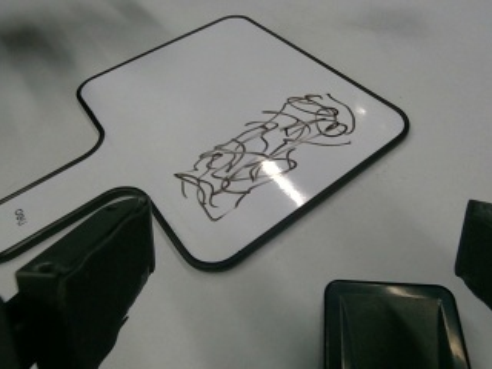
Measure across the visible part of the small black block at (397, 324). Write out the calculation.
Actual size ≈ 4.8 cm
Edges: (325, 324), (460, 324)
Apparent size = 460 - 325 = 135 px
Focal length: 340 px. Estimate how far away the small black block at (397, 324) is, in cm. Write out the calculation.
Distance from the camera = focal length * actual size / apparent size = 340 * 4.8 / 135 = 12.1 cm
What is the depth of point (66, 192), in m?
0.199
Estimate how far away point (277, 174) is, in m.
0.194
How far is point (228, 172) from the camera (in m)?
0.197
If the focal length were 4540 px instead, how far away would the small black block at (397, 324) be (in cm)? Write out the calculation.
Distance from the camera = focal length * actual size / apparent size = 4540 * 4.8 / 135 = 161.4 cm
